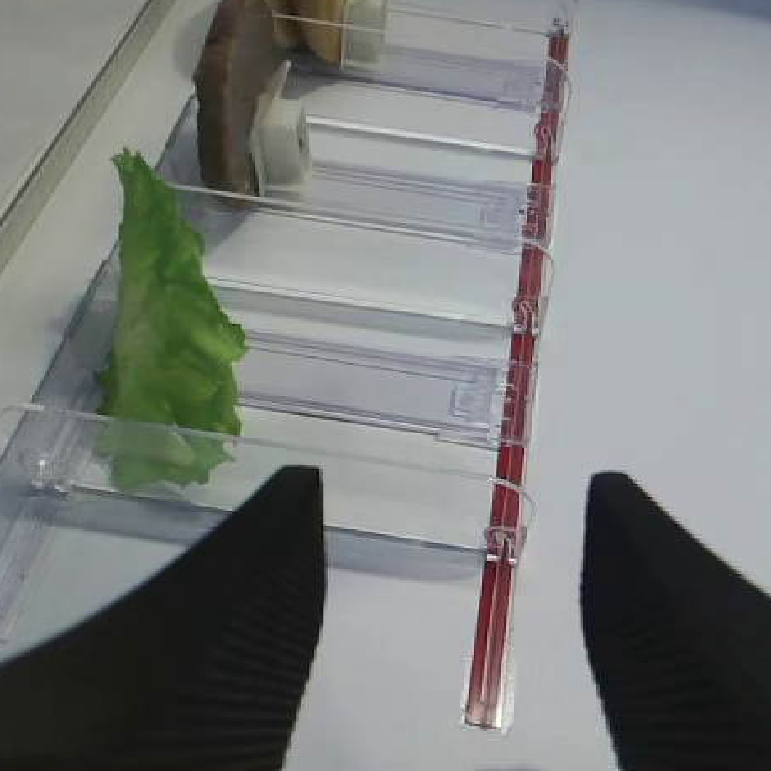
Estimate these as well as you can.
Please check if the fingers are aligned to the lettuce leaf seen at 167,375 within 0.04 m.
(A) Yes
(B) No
B
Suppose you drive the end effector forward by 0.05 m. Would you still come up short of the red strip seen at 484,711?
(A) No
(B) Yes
B
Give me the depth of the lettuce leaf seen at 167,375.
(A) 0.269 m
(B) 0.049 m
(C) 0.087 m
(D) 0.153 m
A
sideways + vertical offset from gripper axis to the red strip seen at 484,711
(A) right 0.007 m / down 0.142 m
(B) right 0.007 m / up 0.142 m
A
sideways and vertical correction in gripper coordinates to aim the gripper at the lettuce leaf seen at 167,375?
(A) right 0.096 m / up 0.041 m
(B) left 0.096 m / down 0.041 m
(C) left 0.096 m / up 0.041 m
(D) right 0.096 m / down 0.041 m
B
